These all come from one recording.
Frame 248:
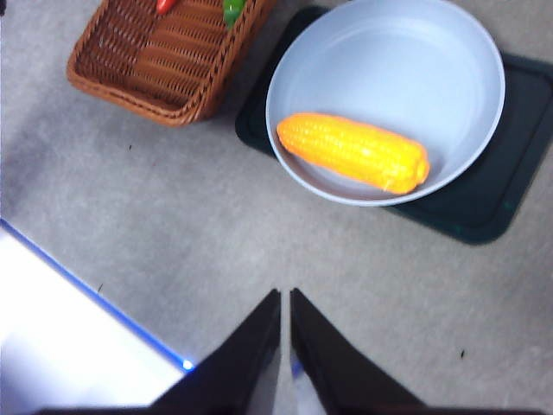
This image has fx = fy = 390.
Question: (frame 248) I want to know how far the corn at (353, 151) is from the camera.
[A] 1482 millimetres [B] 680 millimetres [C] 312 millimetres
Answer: [C] 312 millimetres

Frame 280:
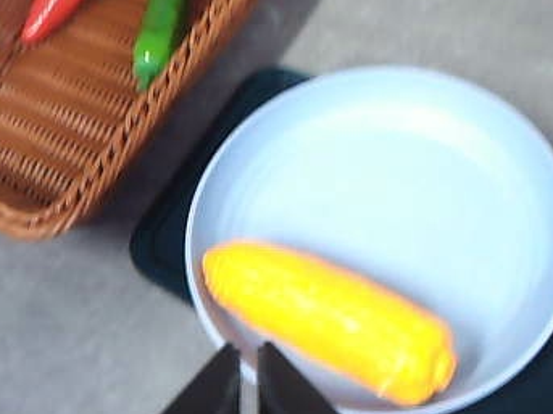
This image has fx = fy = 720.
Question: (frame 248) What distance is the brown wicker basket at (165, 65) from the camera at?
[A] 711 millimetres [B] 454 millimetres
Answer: [B] 454 millimetres

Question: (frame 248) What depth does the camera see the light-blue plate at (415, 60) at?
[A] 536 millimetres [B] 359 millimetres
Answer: [B] 359 millimetres

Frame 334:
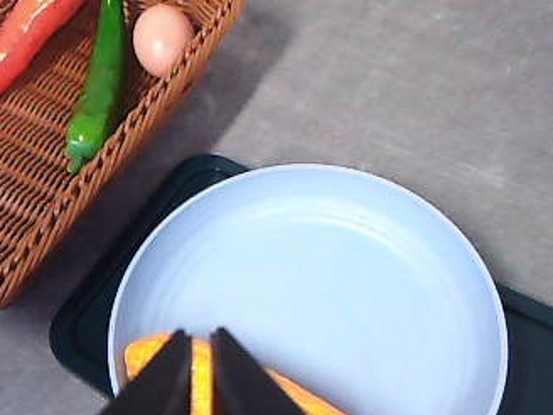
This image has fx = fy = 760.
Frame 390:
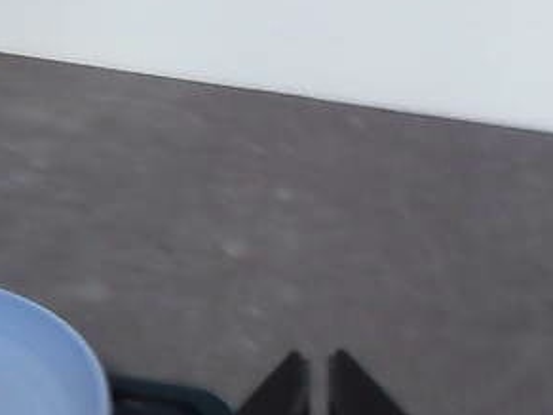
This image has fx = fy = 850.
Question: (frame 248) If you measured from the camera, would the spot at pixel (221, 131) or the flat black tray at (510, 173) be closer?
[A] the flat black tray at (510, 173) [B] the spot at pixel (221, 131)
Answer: [A] the flat black tray at (510, 173)

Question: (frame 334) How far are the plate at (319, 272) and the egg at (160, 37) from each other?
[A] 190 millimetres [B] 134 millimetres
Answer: [A] 190 millimetres

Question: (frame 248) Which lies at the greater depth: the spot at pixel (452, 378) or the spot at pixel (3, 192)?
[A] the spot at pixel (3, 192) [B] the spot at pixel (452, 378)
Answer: [A] the spot at pixel (3, 192)

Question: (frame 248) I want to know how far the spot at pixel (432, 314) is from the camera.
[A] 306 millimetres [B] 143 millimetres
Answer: [A] 306 millimetres

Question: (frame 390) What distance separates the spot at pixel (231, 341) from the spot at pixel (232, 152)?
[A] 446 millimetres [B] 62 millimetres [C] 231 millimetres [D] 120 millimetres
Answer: [C] 231 millimetres

